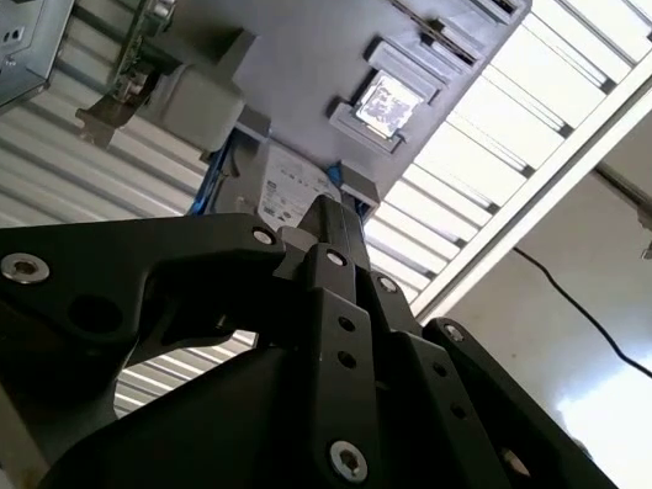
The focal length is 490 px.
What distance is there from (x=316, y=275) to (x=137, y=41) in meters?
0.207

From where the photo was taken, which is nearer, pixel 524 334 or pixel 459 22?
pixel 459 22

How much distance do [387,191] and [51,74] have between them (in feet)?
0.837

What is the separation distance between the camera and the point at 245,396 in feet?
0.244

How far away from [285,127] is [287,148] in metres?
0.015

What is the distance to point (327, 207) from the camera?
0.153m

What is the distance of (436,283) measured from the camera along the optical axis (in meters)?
0.442

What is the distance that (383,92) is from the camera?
12.93 inches

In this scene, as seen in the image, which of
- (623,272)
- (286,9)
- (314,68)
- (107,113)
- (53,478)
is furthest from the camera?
(623,272)

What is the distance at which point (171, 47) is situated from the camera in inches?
12.55

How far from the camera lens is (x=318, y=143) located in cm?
35.9

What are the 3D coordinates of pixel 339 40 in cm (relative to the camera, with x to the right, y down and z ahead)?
(0.9, -13.5, 32.1)

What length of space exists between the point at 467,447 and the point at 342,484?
25mm

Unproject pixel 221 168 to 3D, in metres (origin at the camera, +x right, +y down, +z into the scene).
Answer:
(-0.061, -0.044, 0.280)

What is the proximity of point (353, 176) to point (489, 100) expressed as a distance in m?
0.113

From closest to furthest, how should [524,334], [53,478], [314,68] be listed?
[53,478] < [314,68] < [524,334]

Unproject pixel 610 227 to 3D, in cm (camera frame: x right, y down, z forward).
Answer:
(80.4, -4.9, 139.2)

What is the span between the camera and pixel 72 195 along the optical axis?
38.1cm

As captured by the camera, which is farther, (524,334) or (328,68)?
(524,334)

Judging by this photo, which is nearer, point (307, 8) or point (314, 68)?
point (307, 8)

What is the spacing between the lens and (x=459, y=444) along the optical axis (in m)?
0.074

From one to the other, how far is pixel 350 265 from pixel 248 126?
0.218 metres

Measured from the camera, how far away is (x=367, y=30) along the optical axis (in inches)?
12.50
